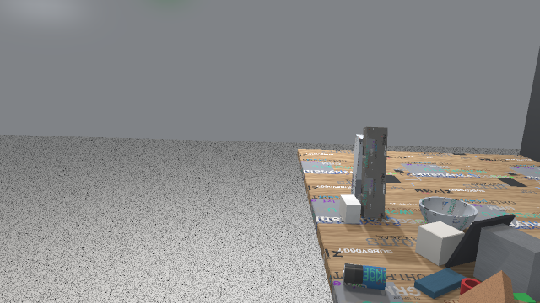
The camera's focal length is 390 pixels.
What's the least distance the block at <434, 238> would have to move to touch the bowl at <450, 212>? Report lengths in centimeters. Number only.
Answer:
4.4
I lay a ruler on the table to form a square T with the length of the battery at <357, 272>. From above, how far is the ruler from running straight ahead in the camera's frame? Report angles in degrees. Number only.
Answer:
10
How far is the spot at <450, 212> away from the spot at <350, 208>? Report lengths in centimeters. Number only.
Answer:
22.4
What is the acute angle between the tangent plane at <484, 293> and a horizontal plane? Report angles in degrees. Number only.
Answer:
51
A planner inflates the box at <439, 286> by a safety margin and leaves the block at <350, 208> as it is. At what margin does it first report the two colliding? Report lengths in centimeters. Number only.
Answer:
21.8
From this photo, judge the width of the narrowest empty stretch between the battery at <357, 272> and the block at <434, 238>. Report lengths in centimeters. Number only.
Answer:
12.3
